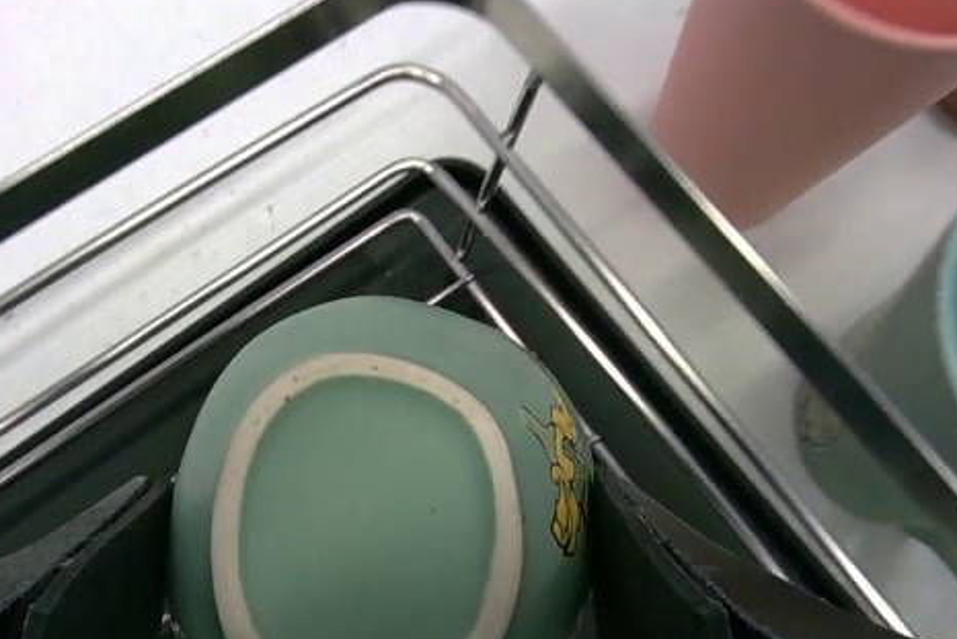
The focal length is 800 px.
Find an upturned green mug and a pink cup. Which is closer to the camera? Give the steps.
Upturned green mug: at (368, 586), depth ≈ 11.1 cm
Pink cup: at (843, 52), depth ≈ 18.9 cm
Compare the depths: 11.1 < 18.9
Answer: upturned green mug
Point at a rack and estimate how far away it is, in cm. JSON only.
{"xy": [658, 185], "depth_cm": 15.6}
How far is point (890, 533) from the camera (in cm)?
28.0
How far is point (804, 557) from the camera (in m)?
0.24
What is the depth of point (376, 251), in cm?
26.4
